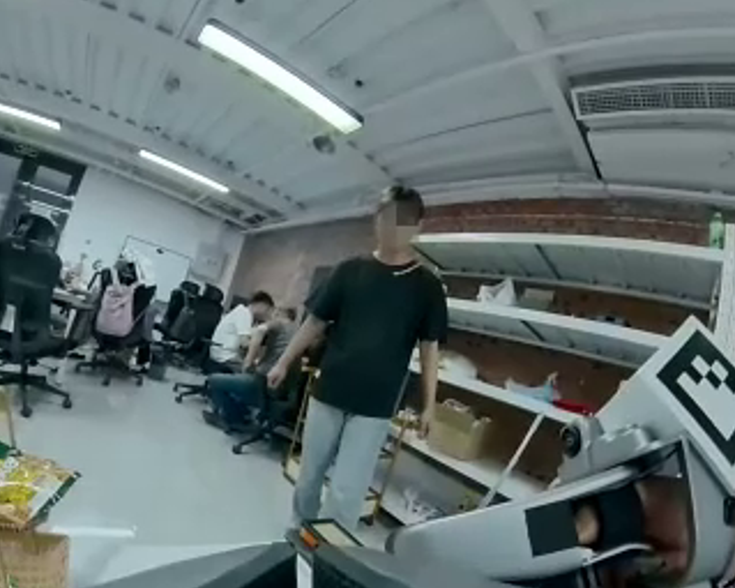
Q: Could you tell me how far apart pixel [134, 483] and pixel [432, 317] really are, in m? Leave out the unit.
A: 1.6
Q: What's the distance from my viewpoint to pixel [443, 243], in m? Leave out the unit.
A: 2.3
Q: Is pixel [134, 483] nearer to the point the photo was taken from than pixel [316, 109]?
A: Yes
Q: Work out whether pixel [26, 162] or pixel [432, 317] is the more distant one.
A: pixel [26, 162]
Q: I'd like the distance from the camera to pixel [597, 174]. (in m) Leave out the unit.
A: 2.3
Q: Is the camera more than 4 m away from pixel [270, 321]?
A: No
